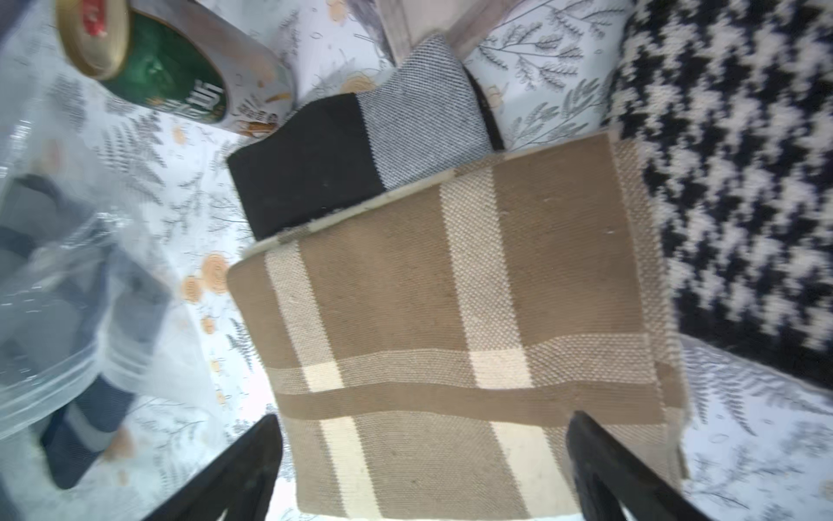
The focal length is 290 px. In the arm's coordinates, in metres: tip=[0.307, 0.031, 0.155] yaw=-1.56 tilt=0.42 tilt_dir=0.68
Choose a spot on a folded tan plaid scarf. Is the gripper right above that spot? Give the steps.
Folded tan plaid scarf: at (451, 314)
Spot straight below the gripper: (457, 335)
Gap right in the image ≈ -0.005 m
Gap up in the image ≈ 0.011 m
Image right, in the arm's axes = (cos(yaw), sin(yaw)) = (cos(-1.56), sin(-1.56)) = (0.011, -1.000)
Image up, in the arm's axes = (-sin(yaw), cos(yaw)) = (1.000, 0.011)
Move = gap right × image right + gap up × image up = -0.005 × (0.011, -1.000) + 0.011 × (1.000, 0.011) = (0.011, 0.005) m
New position = tip + move = (0.307, 0.031) + (0.011, 0.005) = (0.318, 0.036) m
Distance to move = √(0.011² + 0.005²) = 0.012 m
Lined up (within 0.02 m)? 0.012 < 0.02, so yes
